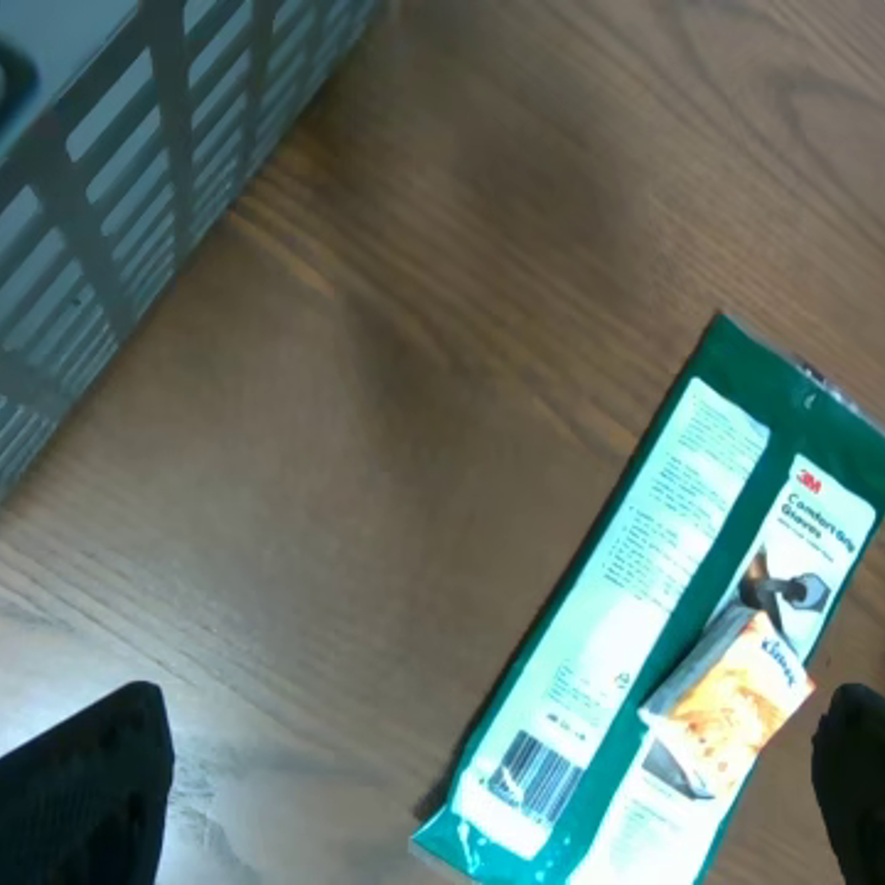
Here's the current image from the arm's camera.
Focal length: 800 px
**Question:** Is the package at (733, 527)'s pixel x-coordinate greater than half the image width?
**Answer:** yes

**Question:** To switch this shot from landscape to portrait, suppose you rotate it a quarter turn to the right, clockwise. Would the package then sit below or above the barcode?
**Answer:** below

